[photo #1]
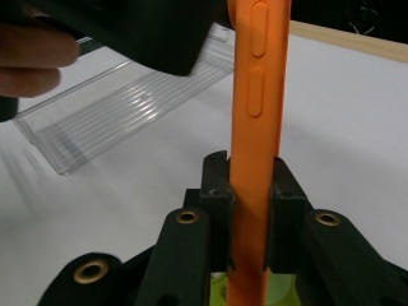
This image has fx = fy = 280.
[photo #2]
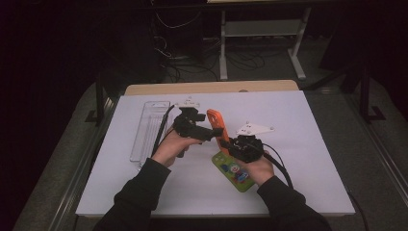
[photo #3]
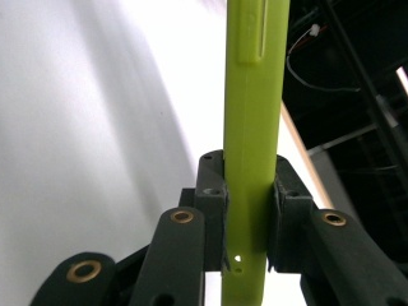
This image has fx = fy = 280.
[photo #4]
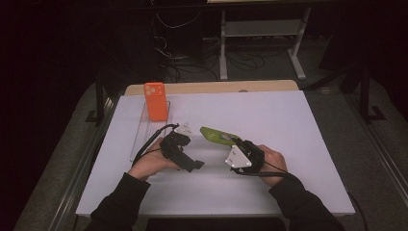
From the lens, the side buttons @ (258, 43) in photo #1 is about 7 centimetres away.
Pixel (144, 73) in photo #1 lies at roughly 39 centimetres from the camera.
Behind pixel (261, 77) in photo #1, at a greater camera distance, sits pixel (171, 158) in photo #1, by 19 centimetres.
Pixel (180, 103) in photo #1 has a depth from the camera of 32 centimetres.
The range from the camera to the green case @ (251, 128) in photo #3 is 8 centimetres.
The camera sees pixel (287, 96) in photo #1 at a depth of 30 centimetres.
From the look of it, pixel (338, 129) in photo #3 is 152 centimetres from the camera.
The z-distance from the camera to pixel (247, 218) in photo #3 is 8 centimetres.
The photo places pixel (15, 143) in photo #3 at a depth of 13 centimetres.
